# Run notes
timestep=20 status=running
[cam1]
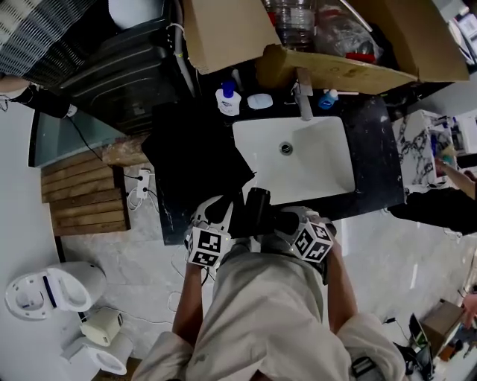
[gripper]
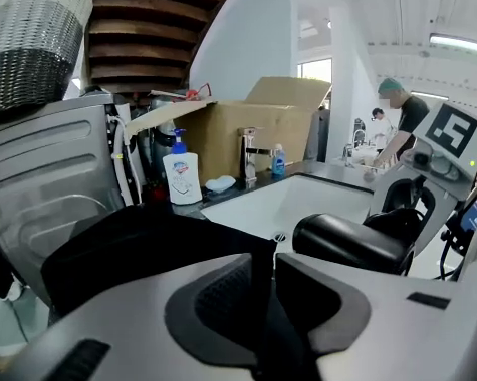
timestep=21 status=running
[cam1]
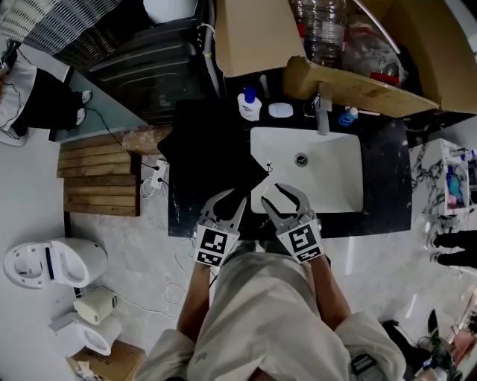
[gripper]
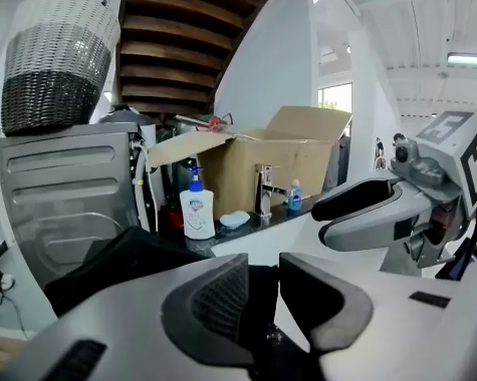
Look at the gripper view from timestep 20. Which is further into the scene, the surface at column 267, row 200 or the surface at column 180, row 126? The surface at column 180, row 126
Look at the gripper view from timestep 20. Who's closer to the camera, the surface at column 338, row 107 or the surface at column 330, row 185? The surface at column 330, row 185
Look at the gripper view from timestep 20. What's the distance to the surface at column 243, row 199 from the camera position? About 43.7cm
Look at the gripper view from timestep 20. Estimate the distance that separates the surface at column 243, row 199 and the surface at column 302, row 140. About 50.2cm
